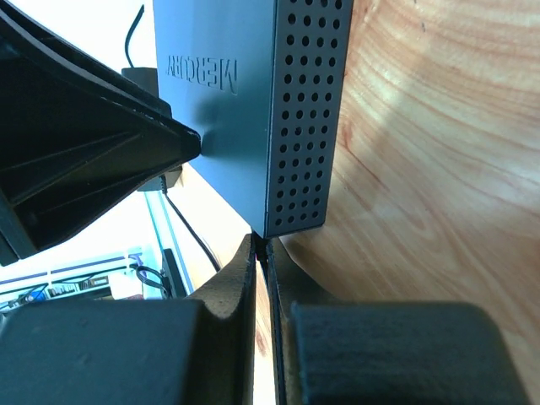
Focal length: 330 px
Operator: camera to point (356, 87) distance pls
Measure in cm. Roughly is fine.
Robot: 10 cm
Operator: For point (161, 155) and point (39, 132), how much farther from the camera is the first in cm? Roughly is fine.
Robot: 4 cm
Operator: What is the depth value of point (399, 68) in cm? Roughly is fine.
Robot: 8 cm
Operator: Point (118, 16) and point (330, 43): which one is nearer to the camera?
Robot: point (330, 43)
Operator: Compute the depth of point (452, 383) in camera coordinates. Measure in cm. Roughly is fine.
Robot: 3 cm
